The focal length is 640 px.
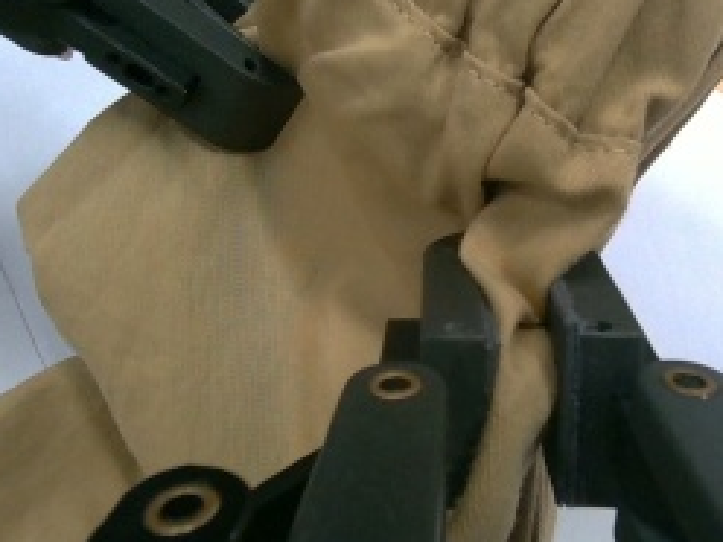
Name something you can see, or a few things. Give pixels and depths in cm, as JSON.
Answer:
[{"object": "trousers", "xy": [269, 281], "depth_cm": 11.6}]

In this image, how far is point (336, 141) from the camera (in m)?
0.11

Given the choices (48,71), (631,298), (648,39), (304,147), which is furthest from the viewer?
(48,71)

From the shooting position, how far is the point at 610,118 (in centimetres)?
7.9

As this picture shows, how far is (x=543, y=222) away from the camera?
0.09 meters

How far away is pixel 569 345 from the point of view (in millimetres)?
76

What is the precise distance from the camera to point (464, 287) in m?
0.09

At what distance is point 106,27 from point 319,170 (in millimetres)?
43

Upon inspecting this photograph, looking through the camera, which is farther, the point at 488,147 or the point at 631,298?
the point at 631,298

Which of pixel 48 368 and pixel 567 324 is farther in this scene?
pixel 48 368

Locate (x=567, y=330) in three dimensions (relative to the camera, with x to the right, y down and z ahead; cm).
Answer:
(2.6, 0.8, 7.7)

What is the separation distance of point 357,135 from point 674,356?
0.17m

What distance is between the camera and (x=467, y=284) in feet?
0.29

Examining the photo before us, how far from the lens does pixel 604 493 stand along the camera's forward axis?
0.08 m

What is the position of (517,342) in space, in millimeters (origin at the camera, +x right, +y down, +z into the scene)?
(21, 10, 85)

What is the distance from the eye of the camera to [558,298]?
0.08m

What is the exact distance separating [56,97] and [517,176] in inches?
11.65
